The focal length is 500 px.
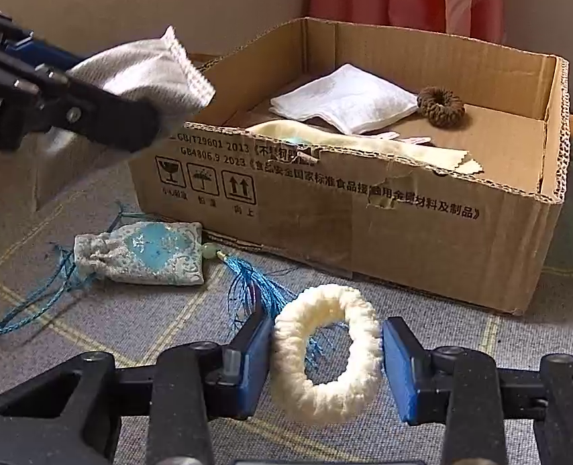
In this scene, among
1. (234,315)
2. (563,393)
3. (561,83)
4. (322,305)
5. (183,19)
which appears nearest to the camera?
(563,393)

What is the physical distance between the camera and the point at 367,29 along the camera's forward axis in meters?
0.43

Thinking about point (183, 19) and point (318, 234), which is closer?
point (318, 234)

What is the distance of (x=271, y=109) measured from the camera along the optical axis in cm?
40.5

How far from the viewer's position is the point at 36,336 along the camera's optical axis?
0.825ft

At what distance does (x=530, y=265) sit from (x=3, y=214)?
36.1 centimetres

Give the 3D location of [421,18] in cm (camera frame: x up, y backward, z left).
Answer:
(37.4, -79.2, -23.1)

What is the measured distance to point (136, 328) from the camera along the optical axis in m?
0.26

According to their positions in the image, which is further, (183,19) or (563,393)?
(183,19)

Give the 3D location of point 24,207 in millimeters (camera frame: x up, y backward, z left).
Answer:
(17, -350, 204)

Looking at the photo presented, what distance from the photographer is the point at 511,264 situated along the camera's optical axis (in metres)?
0.22

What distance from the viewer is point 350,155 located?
0.23m

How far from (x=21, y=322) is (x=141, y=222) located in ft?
0.32

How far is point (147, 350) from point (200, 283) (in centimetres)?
5.2

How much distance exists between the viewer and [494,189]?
0.20 meters

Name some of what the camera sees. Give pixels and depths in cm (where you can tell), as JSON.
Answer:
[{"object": "yellowish cloth", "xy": [365, 146]}, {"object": "cream knitted ring", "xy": [326, 364]}, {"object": "brown scrunchie", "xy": [441, 104], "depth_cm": 39.6}, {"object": "embroidered blue pouch", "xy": [140, 250], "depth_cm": 27.7}, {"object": "white folded cloth", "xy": [345, 102], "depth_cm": 38.6}, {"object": "open cardboard box", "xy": [479, 212], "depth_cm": 21.1}]

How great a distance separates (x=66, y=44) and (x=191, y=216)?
279 millimetres

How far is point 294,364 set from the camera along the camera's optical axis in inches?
5.22
